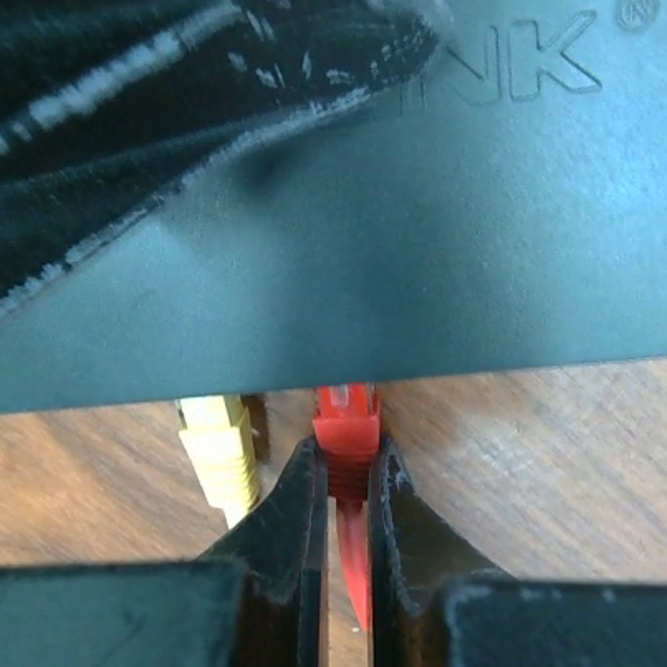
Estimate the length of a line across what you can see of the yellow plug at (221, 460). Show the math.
Physical span ≈ 1.3 cm
Edge pixels: (194, 465), (253, 456)
Span in the image = √((253 - 194)² + (465 - 456)²) = 60 px
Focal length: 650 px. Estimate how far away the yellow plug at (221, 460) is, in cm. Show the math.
Distance = focal length × physical span / span in the image = 650 × 1.3 / 60 = 14.1 cm
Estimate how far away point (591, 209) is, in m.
0.099
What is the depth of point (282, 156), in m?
0.102
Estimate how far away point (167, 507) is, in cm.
16.4
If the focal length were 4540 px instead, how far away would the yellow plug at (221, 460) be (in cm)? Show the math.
Distance = focal length × physical span / span in the image = 4540 × 1.3 / 60 = 98.4 cm
